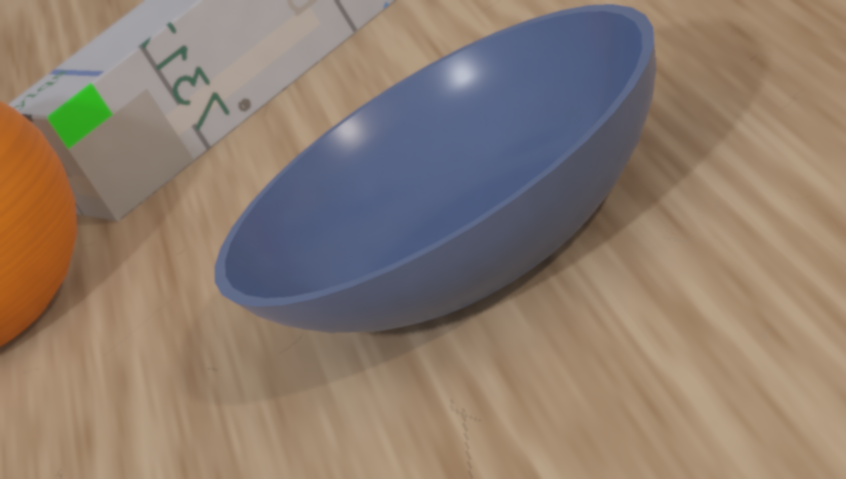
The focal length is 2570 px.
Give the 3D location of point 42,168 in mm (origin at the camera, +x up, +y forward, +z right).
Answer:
(20, 727, -108)

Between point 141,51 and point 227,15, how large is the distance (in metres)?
0.031

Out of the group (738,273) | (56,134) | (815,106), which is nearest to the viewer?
(738,273)

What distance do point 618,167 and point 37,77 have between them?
1.569 feet

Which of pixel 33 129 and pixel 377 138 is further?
pixel 33 129

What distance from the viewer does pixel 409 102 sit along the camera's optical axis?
0.655m

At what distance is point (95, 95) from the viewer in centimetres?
78.1

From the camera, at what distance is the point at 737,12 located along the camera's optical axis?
0.656 metres

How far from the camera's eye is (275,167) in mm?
751

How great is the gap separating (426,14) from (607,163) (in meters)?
0.245

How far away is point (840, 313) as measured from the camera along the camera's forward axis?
491 millimetres

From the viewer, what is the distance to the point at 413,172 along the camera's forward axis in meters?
0.650

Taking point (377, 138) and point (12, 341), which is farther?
point (12, 341)

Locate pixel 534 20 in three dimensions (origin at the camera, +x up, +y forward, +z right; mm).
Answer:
(55, 642, 28)

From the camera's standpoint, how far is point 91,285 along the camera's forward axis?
75.0 centimetres

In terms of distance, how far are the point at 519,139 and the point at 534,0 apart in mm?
122

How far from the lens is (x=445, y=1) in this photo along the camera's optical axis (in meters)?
0.800

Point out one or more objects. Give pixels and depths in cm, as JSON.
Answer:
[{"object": "bowl", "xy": [448, 178], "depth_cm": 64.6}]
